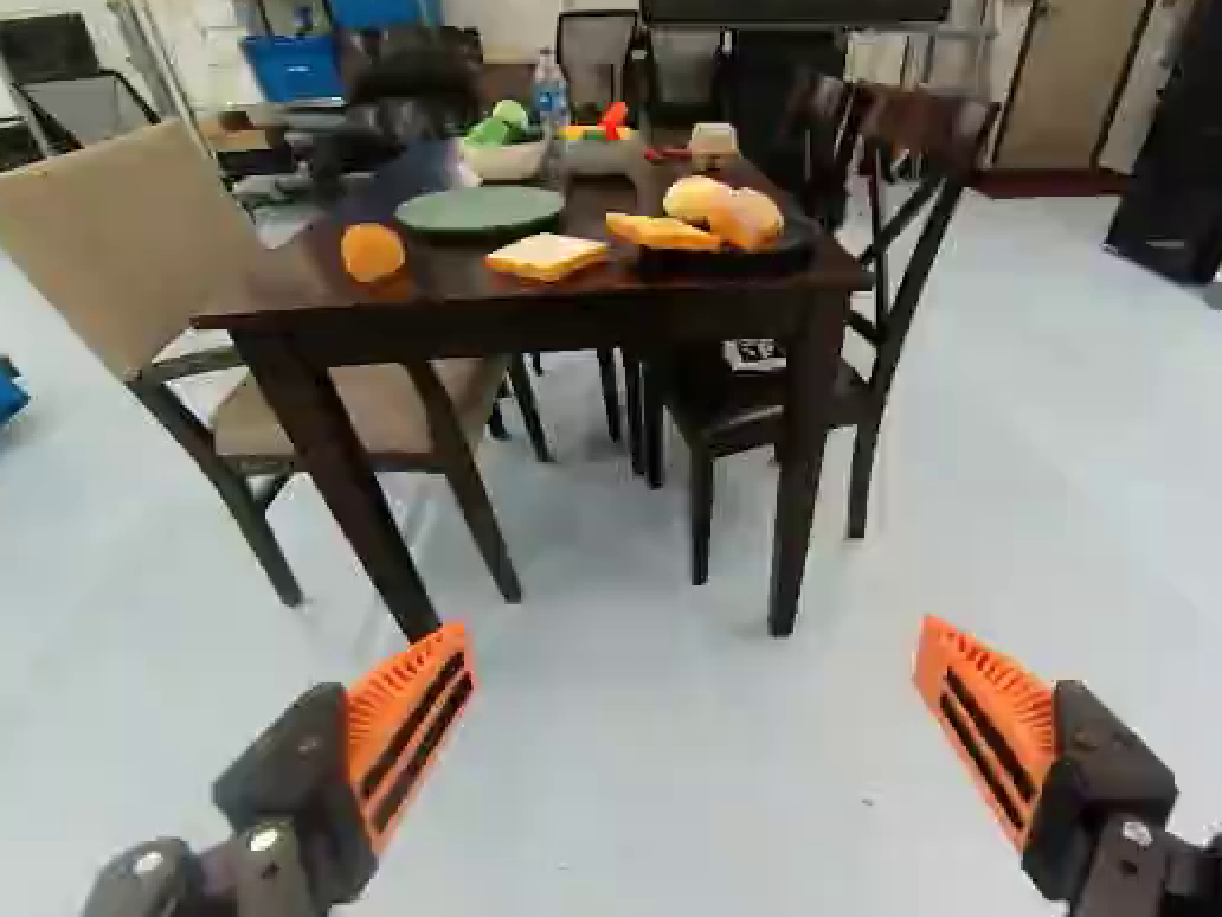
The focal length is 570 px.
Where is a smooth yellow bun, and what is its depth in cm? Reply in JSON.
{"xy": [690, 197], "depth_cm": 81.0}
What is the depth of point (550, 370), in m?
2.012
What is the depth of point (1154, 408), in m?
1.876
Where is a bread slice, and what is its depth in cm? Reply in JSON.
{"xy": [548, 257], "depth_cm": 69.2}
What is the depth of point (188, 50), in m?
2.887
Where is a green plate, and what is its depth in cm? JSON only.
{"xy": [496, 209], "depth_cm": 88.0}
